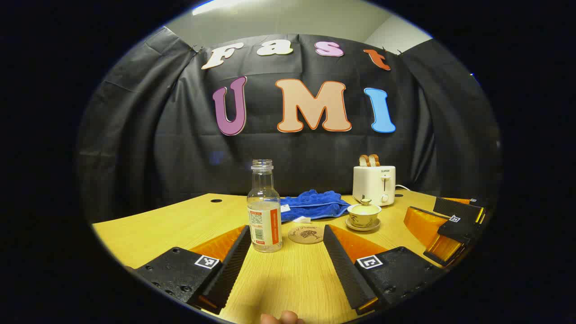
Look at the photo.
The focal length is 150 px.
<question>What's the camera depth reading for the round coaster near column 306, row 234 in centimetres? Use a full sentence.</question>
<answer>The distance between the lens and the round coaster near column 306, row 234 is 32.4 centimeters.</answer>
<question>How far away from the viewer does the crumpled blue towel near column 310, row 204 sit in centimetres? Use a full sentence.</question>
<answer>The distance between the lens and the crumpled blue towel near column 310, row 204 is 45.3 centimeters.</answer>
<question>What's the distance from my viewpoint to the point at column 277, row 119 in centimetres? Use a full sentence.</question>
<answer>The distance between the lens and the point at column 277, row 119 is 66.1 centimeters.</answer>
